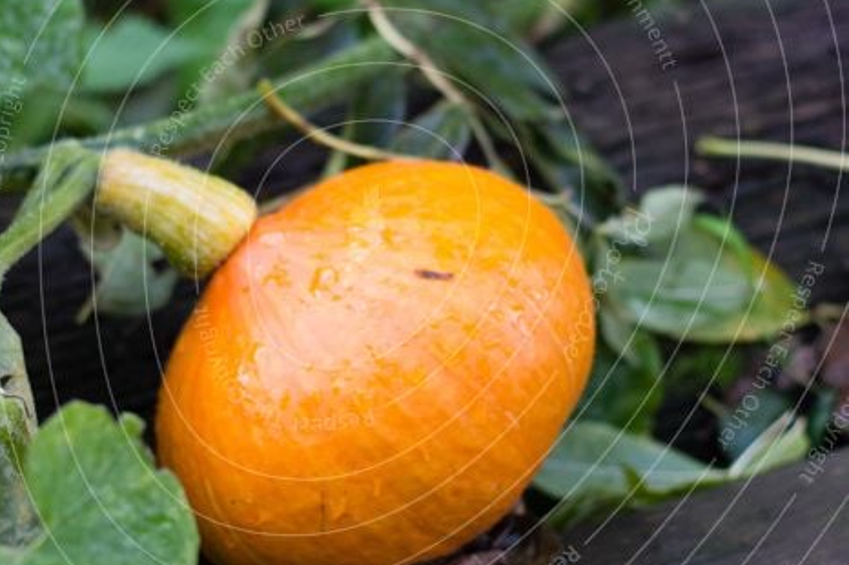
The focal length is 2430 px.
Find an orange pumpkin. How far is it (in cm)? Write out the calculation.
Position in the image: (376, 376)
Opposite edges: (204, 551), (543, 205)
Span in the image = sqrt((543 - 204)**2 + (551 - 205)**2) = 484 px
Physical span ~ 16.4 cm
Depth = focal length * physical span / span in the image = 2430 * 16.4 / 484 = 82.3 cm
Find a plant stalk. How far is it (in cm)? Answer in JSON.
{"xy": [225, 115], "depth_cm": 91.8}
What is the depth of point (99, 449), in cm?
70.9
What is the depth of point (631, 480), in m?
0.900
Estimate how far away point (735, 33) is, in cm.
107.9
